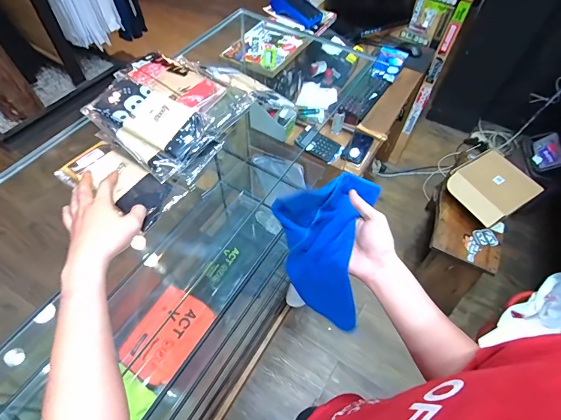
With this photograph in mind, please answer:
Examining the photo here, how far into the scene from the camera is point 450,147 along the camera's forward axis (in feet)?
7.082

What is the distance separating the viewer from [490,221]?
1276mm

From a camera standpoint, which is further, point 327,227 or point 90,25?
point 90,25

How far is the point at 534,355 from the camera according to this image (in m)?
0.302

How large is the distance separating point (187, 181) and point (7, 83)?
2.087 m

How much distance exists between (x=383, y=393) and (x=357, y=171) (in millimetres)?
948

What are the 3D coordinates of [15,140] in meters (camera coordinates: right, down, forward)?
(-1.679, -0.439, 2.147)

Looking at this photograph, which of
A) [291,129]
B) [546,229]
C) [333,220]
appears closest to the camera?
[333,220]

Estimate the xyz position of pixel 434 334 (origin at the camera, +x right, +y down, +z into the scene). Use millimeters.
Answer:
(208, 168, 459)

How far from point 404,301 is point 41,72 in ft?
9.078

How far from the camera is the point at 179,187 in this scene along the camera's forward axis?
1.855 feet

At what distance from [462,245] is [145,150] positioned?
47.66 inches

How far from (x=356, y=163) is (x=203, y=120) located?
0.738m

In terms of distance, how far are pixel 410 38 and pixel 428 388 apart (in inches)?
65.56

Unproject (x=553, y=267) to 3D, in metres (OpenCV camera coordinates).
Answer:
(1.165, 0.246, 1.443)

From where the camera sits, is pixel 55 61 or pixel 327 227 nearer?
pixel 327 227

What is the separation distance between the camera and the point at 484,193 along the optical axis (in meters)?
1.320

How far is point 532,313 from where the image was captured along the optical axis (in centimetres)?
130.3

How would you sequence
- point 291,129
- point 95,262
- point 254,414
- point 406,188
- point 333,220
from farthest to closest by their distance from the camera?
1. point 406,188
2. point 254,414
3. point 291,129
4. point 333,220
5. point 95,262

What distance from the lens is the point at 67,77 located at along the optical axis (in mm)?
2360

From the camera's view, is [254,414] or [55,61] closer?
[254,414]

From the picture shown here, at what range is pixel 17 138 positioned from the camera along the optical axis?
7.078 feet

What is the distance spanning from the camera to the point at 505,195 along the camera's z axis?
1.318m
